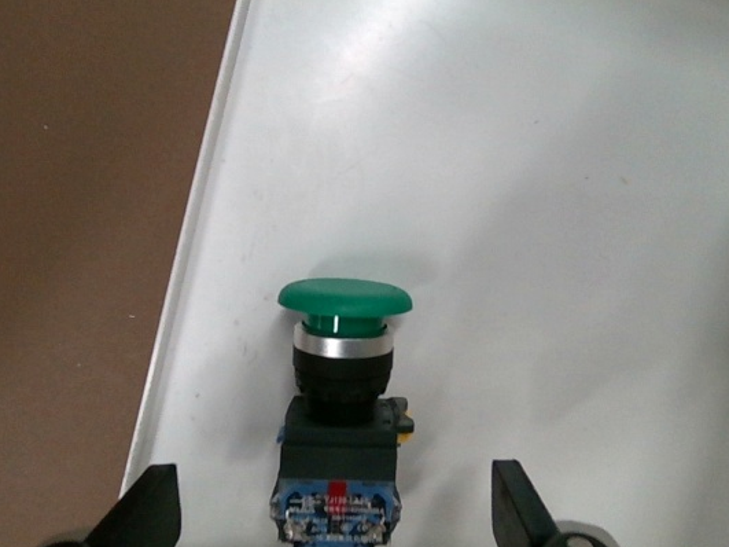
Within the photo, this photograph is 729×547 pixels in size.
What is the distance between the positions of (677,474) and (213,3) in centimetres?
27.2

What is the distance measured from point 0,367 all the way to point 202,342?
0.148 metres

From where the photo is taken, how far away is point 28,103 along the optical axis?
246 mm

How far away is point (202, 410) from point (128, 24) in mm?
181

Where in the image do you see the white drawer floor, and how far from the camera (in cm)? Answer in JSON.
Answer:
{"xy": [588, 154], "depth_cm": 17.6}

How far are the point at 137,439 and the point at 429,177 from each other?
0.425ft

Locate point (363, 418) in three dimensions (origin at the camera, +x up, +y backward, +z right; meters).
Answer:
(-0.042, -0.154, 0.000)

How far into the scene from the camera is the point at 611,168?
17.6 centimetres

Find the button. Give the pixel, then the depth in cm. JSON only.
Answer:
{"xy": [342, 403], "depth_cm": 15.1}

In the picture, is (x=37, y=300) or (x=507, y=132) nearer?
(x=507, y=132)

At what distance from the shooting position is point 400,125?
0.570 feet

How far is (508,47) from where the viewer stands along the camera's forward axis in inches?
6.80

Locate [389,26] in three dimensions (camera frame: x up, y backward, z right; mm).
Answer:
(79, -171, 8)

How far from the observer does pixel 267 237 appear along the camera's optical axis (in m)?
0.175

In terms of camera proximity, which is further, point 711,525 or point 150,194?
point 150,194

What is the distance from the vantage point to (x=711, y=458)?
183 mm

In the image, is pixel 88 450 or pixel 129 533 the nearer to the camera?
pixel 129 533

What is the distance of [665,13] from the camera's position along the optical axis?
173 millimetres

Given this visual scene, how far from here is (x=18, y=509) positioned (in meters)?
0.261
